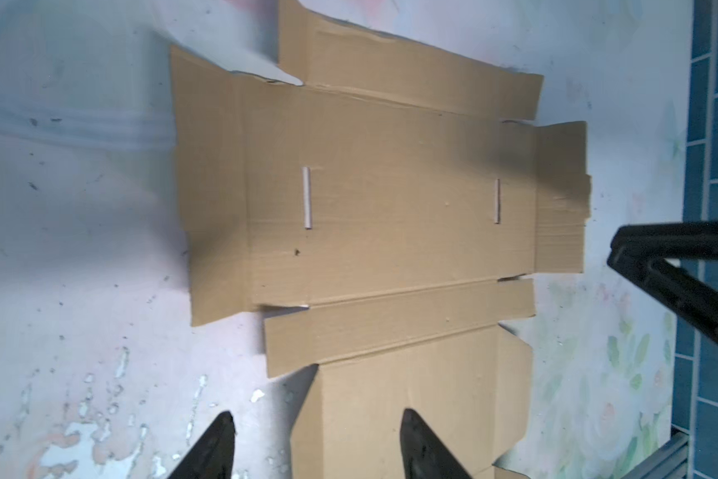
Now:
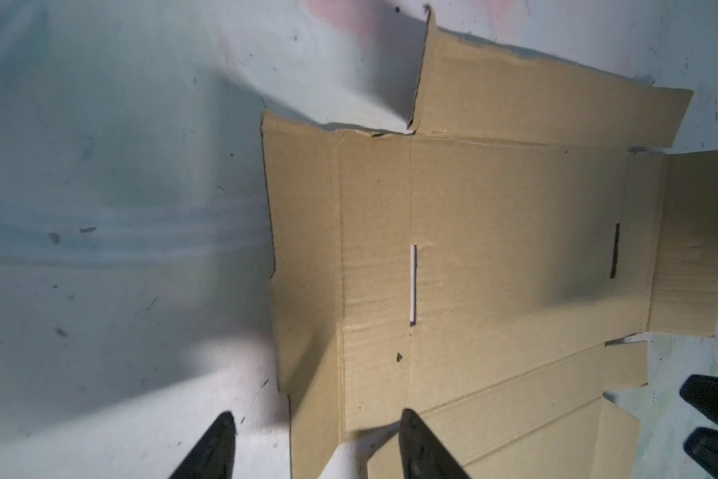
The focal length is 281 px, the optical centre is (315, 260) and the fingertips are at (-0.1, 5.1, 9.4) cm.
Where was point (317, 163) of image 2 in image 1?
[220, 91]
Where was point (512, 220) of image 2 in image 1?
[394, 161]
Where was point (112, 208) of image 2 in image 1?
[74, 108]
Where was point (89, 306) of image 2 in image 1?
[54, 171]
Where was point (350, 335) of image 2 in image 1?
[253, 225]
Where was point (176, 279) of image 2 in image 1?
[117, 162]
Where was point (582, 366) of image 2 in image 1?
[475, 295]
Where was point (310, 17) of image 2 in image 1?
out of view
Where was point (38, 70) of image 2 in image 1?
[29, 15]
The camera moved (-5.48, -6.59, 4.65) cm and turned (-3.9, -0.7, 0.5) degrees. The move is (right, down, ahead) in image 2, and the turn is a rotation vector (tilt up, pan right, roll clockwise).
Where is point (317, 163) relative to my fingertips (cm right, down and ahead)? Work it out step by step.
Same point in image 1: (220, 91)
Lens distortion: small
Corrected for the turn = (220, 91) rotated by (3.9, 0.7, -0.5) degrees = (218, 65)
Shift in x = 218 - 317 = -99 px
Pixels from centre = 218 - 315 = -97 px
Depth = (focal length · move right - pixels from centre · move ahead) / shift = (281 · (-5.48) - (-97) · 4.65) / (-99) = (-1539.88 - (-451.05)) / (-99) = -1088.83 / (-99) = 11.0 cm
Right of the camera ≈ 0.1 cm
Down from the camera ≈ -3.5 cm
From the fingertips = (right, down, depth) - fingertips = (0.1, -3.5, 11.0) - (-0.1, 5.1, 9.4) = (0.2, -8.6, 1.6) cm
Would closing now pinch that exact spot? no
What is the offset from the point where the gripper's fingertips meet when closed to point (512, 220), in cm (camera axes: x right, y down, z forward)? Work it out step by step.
Same point in image 1: (394, 161)
Lens distortion: small
Corrected for the turn = (394, 161) rotated by (3.9, 0.7, -0.5) degrees = (399, 138)
Shift in x = 399 - 512 = -113 px
Pixels from centre = 399 - 315 = 84 px
Depth = (focal length · move right - pixels from centre · move ahead) / shift = (281 · (-5.48) - 84 · 4.65) / (-113) = (-1539.88 - 390.6) / (-113) = -1930.48 / (-113) = 17.1 cm
Right of the camera ≈ 12.1 cm
Down from the camera ≈ -2.3 cm
From the fingertips = (right, down, depth) - fingertips = (12.1, -2.3, 17.1) - (-0.1, 5.1, 9.4) = (12.2, -7.4, 7.7) cm
Would closing now pinch that exact spot? no
